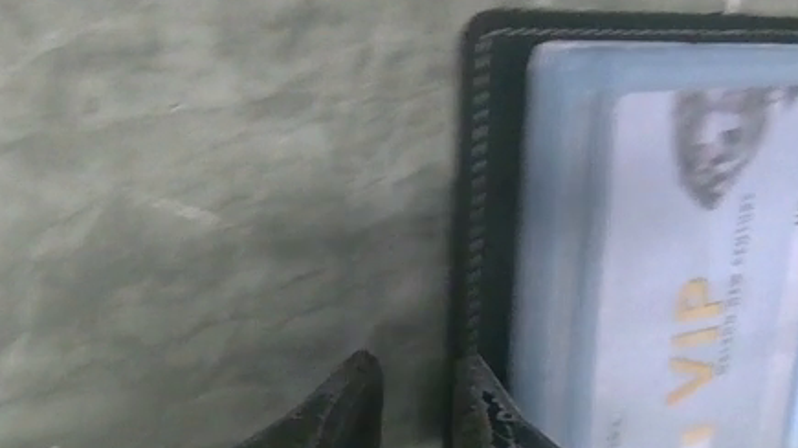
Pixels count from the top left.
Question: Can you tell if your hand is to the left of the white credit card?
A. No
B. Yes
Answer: B

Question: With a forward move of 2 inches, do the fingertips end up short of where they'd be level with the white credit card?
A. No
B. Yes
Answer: A

